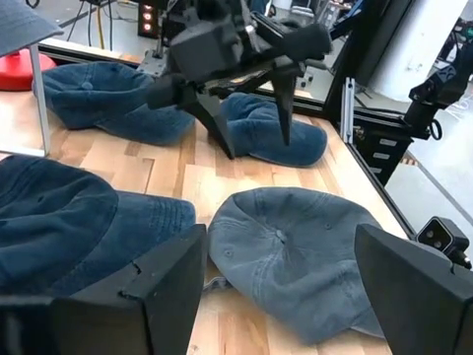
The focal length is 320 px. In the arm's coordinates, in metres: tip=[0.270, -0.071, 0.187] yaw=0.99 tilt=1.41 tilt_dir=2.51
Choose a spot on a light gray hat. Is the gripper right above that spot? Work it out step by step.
Light gray hat: at (300, 257)
Going straight down, the gripper lands: below the image
Offset right in the image ≈ 0.086 m
Offset up in the image ≈ 0.177 m
Image right, in the arm's axes = (cos(yaw), sin(yaw)) = (cos(0.99), sin(0.99)) = (0.549, 0.836)
Image up, in the arm's axes = (-sin(yaw), cos(yaw)) = (-0.836, 0.549)
Move = offset right · image right + offset up · image up = 0.086 · (0.549, 0.836) + 0.177 · (-0.836, 0.549) = (-0.101, 0.169) m
Target = tip + move = (0.270, -0.071) + (-0.101, 0.169) = (0.169, 0.098) m
Distance to move = √((-0.101)² + 0.169²) = 0.197 m
Lined up (within 0.02 m)? 0.197 ≥ 0.02, so no
